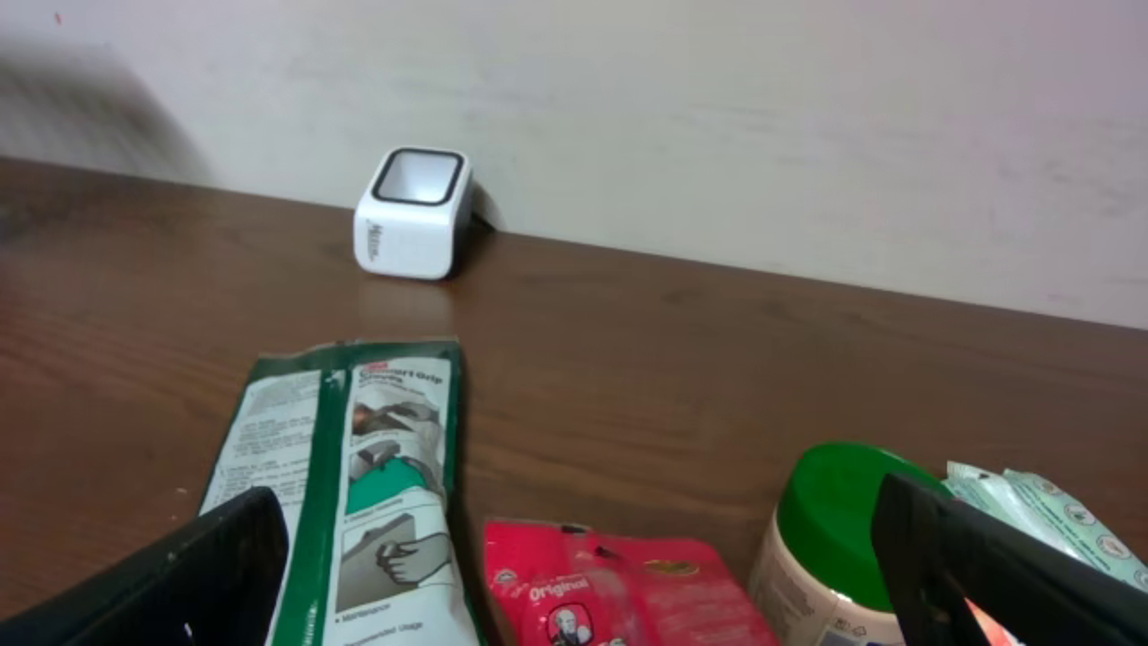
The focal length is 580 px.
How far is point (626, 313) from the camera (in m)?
0.504
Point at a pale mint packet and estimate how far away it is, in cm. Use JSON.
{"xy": [1014, 496], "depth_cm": 28.1}
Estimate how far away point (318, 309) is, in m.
0.468
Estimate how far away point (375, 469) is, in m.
0.281
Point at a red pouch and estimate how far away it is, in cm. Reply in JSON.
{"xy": [592, 589], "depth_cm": 23.0}
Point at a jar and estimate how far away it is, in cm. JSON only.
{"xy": [818, 593], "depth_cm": 21.6}
